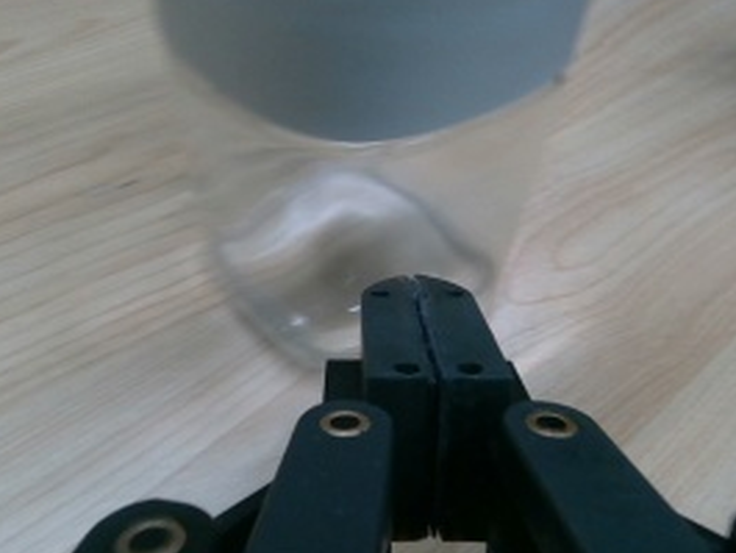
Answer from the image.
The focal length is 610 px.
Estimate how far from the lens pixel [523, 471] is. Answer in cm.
6.7 cm.
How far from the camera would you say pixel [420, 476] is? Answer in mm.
The depth is 84 mm.
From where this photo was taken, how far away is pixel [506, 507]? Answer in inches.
Close to 2.9 in.
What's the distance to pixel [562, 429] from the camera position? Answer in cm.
Pixel [562, 429] sits about 7.4 cm away.
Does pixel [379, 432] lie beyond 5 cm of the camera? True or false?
true
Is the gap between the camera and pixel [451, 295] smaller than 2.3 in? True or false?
false
